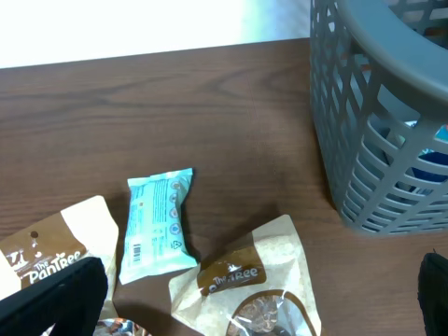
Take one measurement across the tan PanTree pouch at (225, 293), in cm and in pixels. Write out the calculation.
Real span ~ 14.4 cm
Opposite edges: (172, 306), (308, 273)
Span in the image = sqrt((308 - 172)**2 + (306 - 273)**2) = 140 px
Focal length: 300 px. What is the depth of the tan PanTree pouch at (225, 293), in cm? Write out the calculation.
Depth = focal length * real span / span in the image = 300 * 14.4 / 140 = 30.9 cm
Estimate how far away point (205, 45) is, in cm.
54.1
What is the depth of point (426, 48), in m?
0.108
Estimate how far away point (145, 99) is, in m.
0.489
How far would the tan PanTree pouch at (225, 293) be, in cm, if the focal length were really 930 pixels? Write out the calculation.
Depth = focal length * real span / span in the image = 930 * 14.4 / 140 = 95.7 cm
